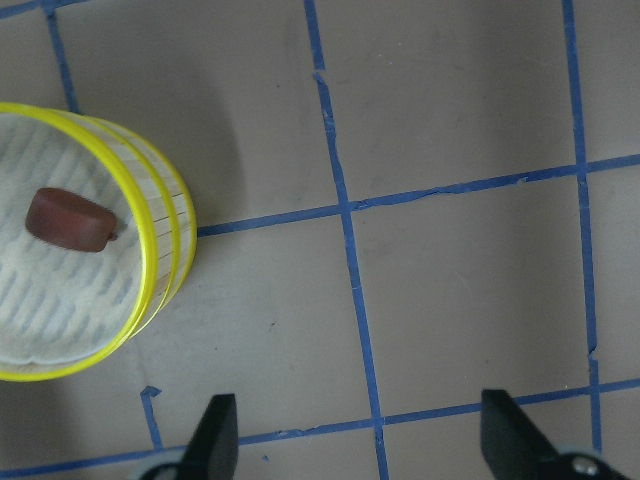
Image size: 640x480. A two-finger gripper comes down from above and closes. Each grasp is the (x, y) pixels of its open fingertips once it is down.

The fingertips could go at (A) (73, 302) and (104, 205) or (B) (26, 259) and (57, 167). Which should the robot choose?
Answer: B

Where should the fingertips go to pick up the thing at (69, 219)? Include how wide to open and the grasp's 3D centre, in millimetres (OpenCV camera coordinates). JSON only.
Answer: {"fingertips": [[38, 267], [70, 170]], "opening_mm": 87, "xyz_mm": [-223, -14, 377]}

